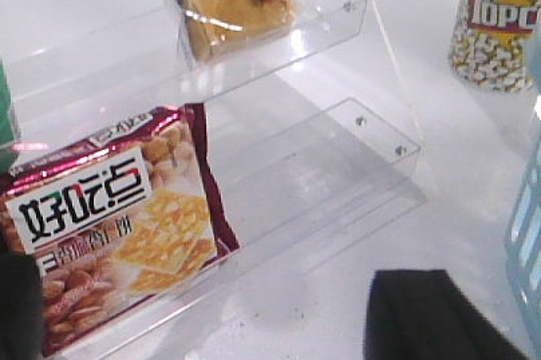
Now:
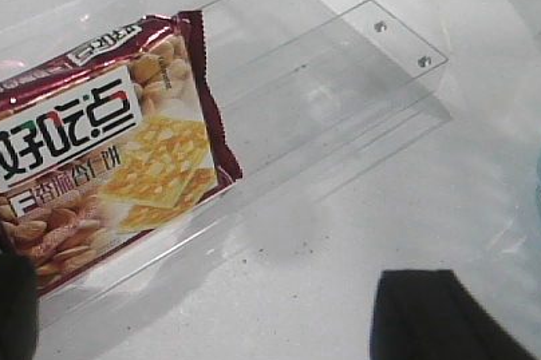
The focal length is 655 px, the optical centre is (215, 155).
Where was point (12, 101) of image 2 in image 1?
[43, 174]
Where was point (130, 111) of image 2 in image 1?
[141, 186]
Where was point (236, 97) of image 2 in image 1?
[233, 181]
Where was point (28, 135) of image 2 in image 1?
[54, 204]
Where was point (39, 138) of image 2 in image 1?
[63, 207]
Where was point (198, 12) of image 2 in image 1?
[201, 104]
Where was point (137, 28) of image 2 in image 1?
[149, 117]
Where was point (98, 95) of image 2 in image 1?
[115, 171]
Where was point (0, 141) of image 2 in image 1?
[30, 208]
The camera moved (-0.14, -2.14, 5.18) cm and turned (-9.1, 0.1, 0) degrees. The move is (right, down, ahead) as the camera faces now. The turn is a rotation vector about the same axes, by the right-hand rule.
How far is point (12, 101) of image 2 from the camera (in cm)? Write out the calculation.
In image 1: (43, 174)
Lens distortion: small
With the camera's turn undone = (43, 174) rotated by (9.1, -0.1, 0) degrees = (40, 69)
Shift in y = 69 − 101 = -32 px
Pixels from centre = 69 − 155 = -86 px
Depth = (focal length × move down − pixels from centre × move ahead) / shift = (655 × (-2.14) − (-86) × 5.18) / (-32) = (-1401.7 − (-445.48)) / (-32) = -956.22 / (-32) = 29.9 cm
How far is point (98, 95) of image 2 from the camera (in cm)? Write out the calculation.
In image 1: (115, 171)
Lens distortion: small
With the camera's turn undone = (115, 171) rotated by (9.1, -0.1, 0) degrees = (113, 66)
Shift in y = 66 − 95 = -29 px
Pixels from centre = 66 − 155 = -89 px
Depth = (focal length × move down − pixels from centre × move ahead) / shift = (655 × (-2.14) − (-89) × 5.18) / (-29) = (-1401.7 − (-461.02)) / (-29) = -940.68 / (-29) = 32.4 cm
